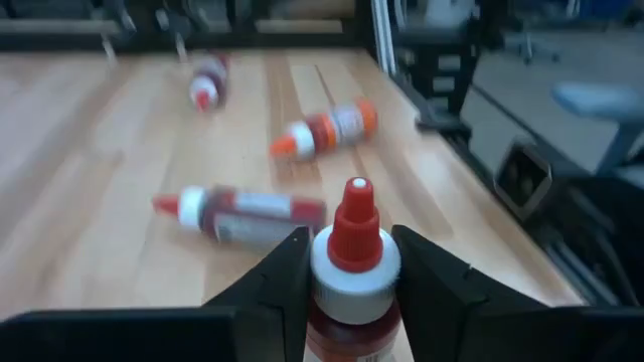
Measure longest side of the red cap. Answer: Approx. 26 millimeters
How wide does the red cap measure? Answer: Approx. 12 millimeters
Find the distance between the sauce bottle located at (354,303) and the red cap located at (354,226). Answer: Approx. 23 millimeters
